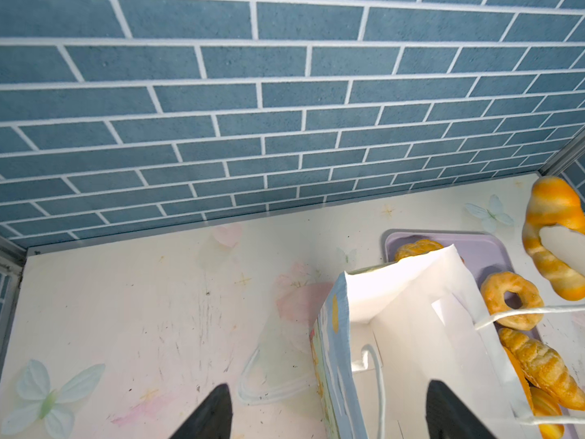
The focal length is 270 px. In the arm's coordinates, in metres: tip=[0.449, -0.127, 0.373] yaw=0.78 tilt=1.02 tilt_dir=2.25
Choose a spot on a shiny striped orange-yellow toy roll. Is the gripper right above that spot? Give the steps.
Shiny striped orange-yellow toy roll: pixel (551, 206)
Where the gripper would land: (285, 410)
Error right in the image: about 0.272 m
Error up in the image: about 0.175 m
Image right, in the arm's axes = (cos(yaw), sin(yaw)) = (cos(0.78), sin(0.78)) = (0.711, 0.703)
Image up, in the arm's axes = (-sin(yaw), cos(yaw)) = (-0.703, 0.711)
Move = error right * image right + error up * image up = 0.272 * (0.711, 0.703) + 0.175 * (-0.703, 0.711) = (0.070, 0.316) m
Target = tip + move = (0.449, -0.127) + (0.070, 0.316) = (0.519, 0.189) m
Length of the move = sqrt(0.070^2 + 0.316^2) = 0.324 m
Lined up (within 0.02 m)? 0.324 >= 0.02, so no
